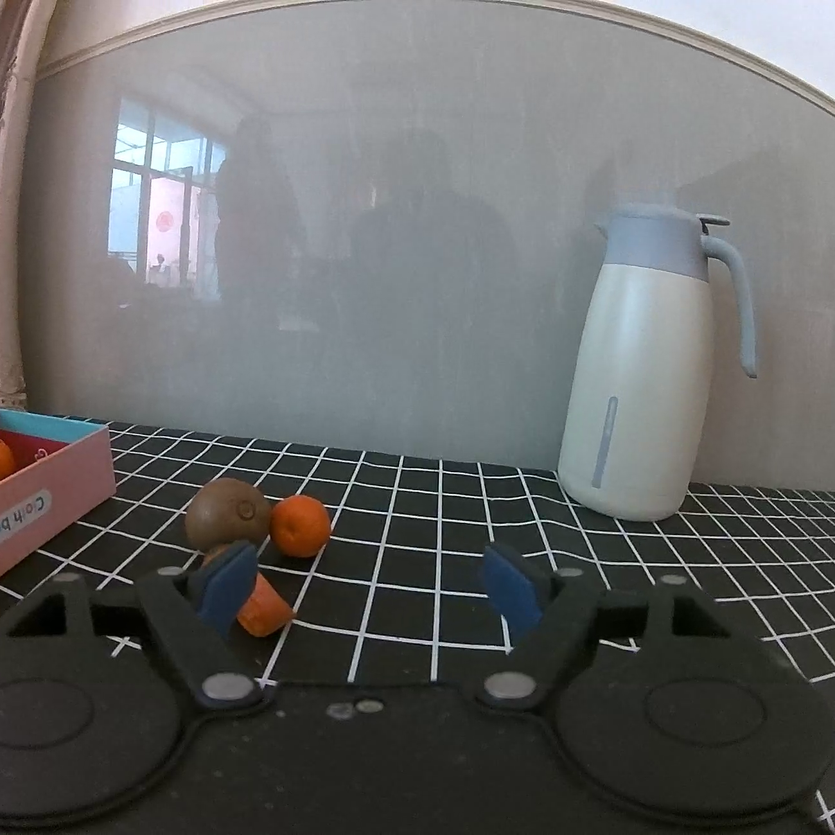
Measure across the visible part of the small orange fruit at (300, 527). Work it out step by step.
True size ≈ 4.0 cm
Edges: (300, 494), (300, 557)
Size in the image = 557 - 494 = 63 px
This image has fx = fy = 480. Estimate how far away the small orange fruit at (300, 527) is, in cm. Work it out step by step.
Distance = focal length × true size / size in the image = 480 × 4.0 / 63 = 30.5 cm
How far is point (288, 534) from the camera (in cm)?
28.8
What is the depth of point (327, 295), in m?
0.490
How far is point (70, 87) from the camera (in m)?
0.456
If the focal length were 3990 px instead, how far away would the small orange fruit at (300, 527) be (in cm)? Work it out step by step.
Distance = focal length × true size / size in the image = 3990 × 4.0 / 63 = 253.3 cm
